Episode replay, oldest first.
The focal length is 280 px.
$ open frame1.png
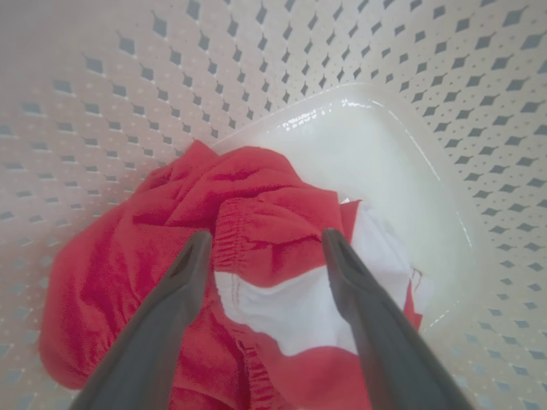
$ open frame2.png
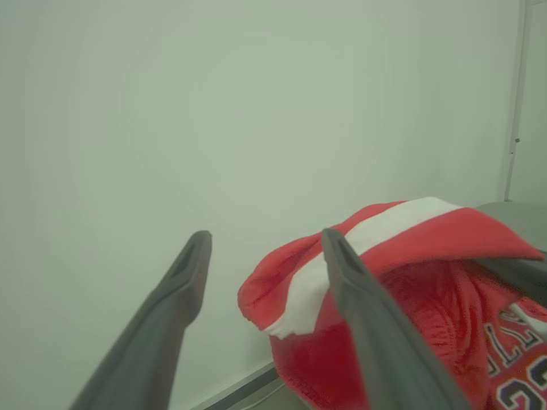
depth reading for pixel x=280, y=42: 0.60 metres.
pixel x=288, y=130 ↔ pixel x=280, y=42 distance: 0.18 metres.
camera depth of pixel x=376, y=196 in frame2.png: 0.93 metres.
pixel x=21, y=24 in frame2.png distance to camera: 0.37 metres.
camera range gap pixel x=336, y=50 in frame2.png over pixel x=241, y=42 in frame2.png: 0.13 metres.
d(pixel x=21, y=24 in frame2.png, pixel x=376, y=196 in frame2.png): 0.92 metres.
